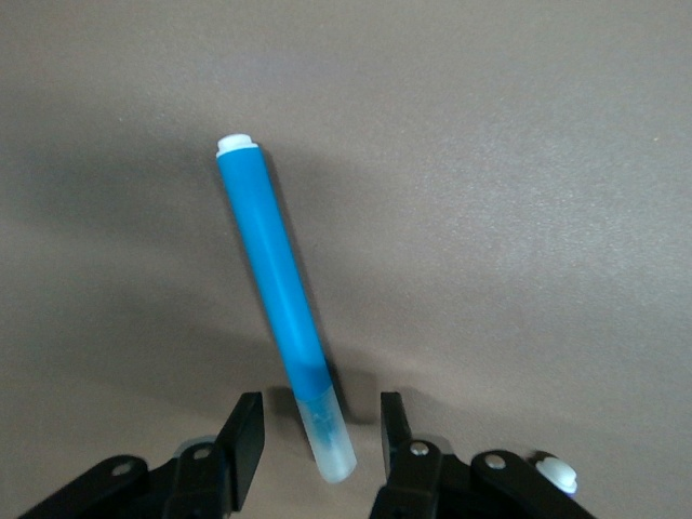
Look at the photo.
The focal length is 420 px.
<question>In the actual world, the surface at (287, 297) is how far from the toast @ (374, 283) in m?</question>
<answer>No toast in view, so I can't say.</answer>
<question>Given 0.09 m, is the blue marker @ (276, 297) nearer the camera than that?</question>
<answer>No</answer>
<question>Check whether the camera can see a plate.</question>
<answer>No</answer>
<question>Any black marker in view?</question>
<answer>No</answer>
